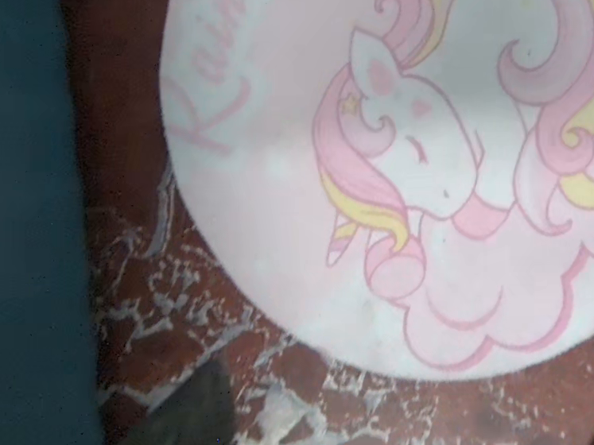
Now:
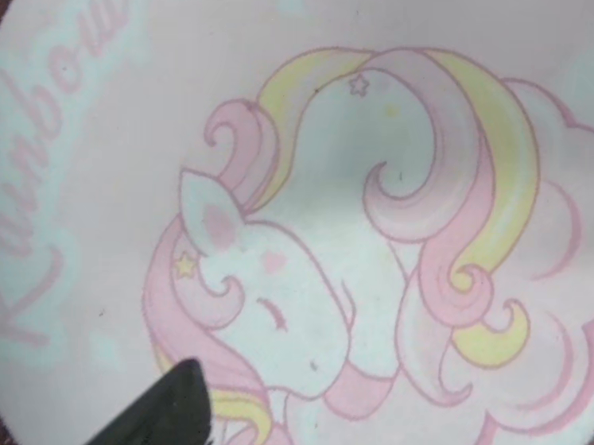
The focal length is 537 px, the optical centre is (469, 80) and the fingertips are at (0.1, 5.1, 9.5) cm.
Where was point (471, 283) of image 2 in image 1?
[578, 141]
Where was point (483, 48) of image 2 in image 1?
out of view
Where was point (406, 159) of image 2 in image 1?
[535, 39]
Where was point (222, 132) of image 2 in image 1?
[389, 3]
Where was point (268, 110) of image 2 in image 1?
out of view
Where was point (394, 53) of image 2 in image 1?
out of view
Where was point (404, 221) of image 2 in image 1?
[528, 87]
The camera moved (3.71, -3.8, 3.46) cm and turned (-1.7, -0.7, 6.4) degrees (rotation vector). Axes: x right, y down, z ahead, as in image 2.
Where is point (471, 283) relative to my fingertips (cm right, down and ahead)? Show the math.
Same point in image 1: (578, 141)
Lens distortion: small
Corrected for the turn = (578, 141) rotated by (1.7, 0.7, -6.4) degrees = (590, 112)
Parallax in y = 112 - 283 = -171 px
Pixels from centre = 112 - 80 = 32 px
Depth = (focal length * move down - pixels from centre * move ahead) / parallax = (537 * (-3.8) - 32 * 3.46) / (-171) = (-2040.6 - 110.72) / (-171) = -2151.32 / (-171) = 12.6 cm
Right of the camera ≈ 0.0 cm
Down from the camera ≈ 4.4 cm
Offset = (right, down, depth) - fingertips = (0.0, 4.4, 12.6) - (0.1, 5.1, 9.5) = (-0.1, -0.7, 3.1) cm
Would closing now pinch that exact spot? no
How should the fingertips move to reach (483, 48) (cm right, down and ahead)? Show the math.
Same point in image 1: out of view, so can't triangulate
Depth ≈ 13.7 cm
Right of the camera = (x - centre x) * depth / focal length = (483 - 469) * 13.7 / 537 = 0.4 cm
Down from the camera = (y - centre y) * depth / focal length = (48 - 80) * 13.7 / 537 = -0.8 cm
Offset = (right, down, depth) - fingertips = (0.4, -0.8, 13.7) - (0.1, 5.1, 9.5) = (0.3, -5.9, 4.2) cm
Would closing now pinch that exact spot? no
